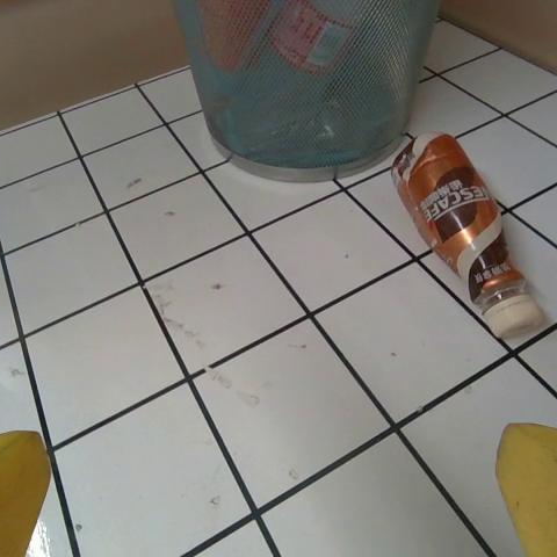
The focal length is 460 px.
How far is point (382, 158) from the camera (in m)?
0.435
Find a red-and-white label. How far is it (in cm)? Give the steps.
Location: (310, 40)
Edges: (278, 19), (338, 55)
Size in pixels = √((338 − 278)² + (55 − 19)²) = 70 px
Physical size ≈ 4.9 cm
Depth = focal length × physical size ÷ size in pixels = 460 × 4.9 ÷ 70 = 32.2 cm
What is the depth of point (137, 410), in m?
0.310
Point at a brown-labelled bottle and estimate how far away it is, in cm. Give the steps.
Location: (451, 208)
Edges: (411, 141), (527, 331)
Size in pixels = √((527 − 411)² + (331 − 141)²) = 223 px
Physical size ≈ 16.5 cm
Depth = focal length × physical size ÷ size in pixels = 460 × 16.5 ÷ 223 = 34.0 cm
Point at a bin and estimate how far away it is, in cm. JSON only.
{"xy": [308, 81], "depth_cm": 34.3}
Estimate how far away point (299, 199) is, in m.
0.419
